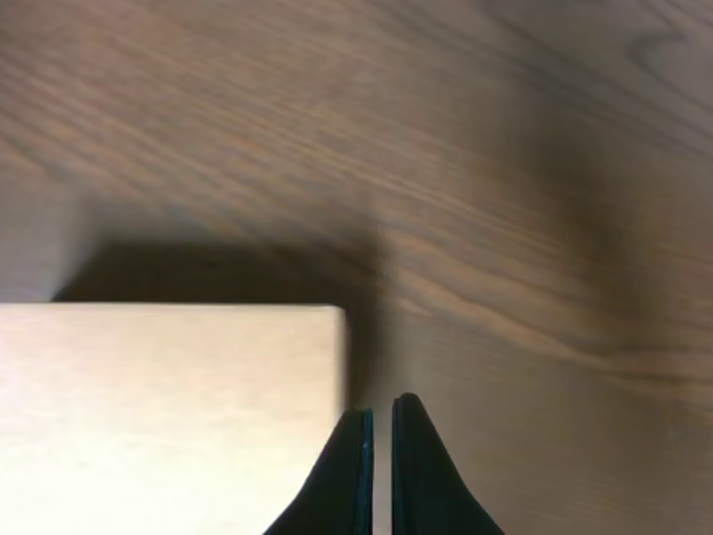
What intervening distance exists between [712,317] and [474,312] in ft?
0.651

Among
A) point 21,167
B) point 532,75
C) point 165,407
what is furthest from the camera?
point 532,75

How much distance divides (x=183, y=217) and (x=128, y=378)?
140 mm

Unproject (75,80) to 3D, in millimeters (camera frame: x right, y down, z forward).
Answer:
(-198, -131, 342)

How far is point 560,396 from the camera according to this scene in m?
0.362

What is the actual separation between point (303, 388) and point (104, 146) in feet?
0.756

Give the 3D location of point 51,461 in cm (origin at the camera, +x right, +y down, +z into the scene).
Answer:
(-14.4, 9.2, 23.1)

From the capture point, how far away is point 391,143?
360 mm

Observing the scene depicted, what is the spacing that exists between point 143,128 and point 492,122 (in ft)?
0.844

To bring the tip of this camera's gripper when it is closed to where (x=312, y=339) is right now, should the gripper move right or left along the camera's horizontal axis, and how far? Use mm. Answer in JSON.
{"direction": "left", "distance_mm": 25}

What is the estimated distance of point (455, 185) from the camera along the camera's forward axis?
36.3cm

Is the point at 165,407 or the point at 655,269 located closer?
the point at 165,407

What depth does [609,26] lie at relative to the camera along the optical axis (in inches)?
14.94

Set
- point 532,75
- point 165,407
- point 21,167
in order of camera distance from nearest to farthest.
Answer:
point 165,407
point 21,167
point 532,75

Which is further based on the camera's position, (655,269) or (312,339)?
(655,269)

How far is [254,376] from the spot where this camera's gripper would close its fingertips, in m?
0.160

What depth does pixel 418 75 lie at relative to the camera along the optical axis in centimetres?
36.4

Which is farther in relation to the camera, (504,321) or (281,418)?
(504,321)

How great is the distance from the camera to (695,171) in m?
0.380

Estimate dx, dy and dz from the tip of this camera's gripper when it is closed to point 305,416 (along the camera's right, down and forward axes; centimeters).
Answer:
(-2.9, 4.1, 15.1)

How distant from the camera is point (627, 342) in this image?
0.369 metres

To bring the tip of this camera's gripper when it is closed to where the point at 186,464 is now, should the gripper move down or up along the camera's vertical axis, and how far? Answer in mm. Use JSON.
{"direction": "down", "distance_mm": 61}

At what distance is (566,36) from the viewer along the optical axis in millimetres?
376

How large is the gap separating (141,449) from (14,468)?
0.058 meters

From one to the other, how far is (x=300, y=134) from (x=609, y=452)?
1.104 ft

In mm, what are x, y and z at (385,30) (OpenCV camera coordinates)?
(22, -180, 363)

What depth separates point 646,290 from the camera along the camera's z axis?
0.372m
